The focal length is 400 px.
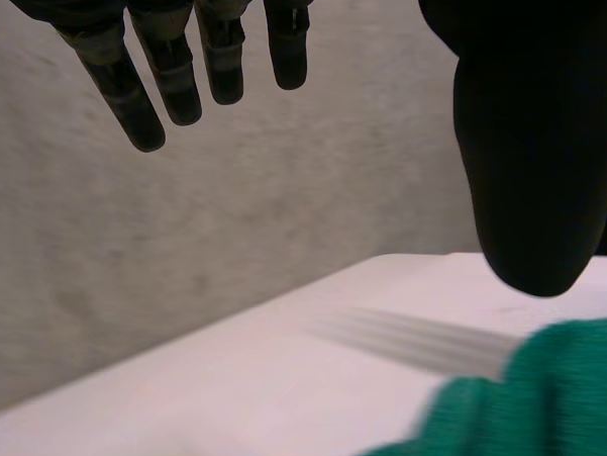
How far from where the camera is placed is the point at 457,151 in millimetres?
1137

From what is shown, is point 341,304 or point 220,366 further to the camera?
point 341,304

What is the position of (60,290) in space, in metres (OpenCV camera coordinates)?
(-0.327, 0.084, 0.524)

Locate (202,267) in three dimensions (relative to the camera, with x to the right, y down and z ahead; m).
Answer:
(-0.167, 0.065, 0.652)

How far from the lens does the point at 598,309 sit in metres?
0.424

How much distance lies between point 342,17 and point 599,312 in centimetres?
74.1

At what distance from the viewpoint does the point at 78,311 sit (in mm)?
538

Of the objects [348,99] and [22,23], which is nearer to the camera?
[22,23]

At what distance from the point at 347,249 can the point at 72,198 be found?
53.1cm

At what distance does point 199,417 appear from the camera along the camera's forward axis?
373 millimetres

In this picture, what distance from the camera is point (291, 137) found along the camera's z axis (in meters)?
0.771

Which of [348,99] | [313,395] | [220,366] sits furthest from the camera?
[348,99]

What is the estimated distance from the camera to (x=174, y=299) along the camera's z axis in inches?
24.44

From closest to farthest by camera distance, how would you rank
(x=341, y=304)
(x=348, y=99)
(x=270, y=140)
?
(x=341, y=304) < (x=270, y=140) < (x=348, y=99)

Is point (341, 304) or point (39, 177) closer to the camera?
point (39, 177)

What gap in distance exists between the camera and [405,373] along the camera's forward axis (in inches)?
14.89

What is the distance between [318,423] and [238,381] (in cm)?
13.1

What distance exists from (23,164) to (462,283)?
624mm

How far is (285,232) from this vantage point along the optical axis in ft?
2.487

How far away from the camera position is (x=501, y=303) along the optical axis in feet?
1.614

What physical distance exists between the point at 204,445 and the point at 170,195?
1.295ft

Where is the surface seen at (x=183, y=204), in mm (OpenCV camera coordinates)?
(-193, -37, 633)

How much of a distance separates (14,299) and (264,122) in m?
0.474
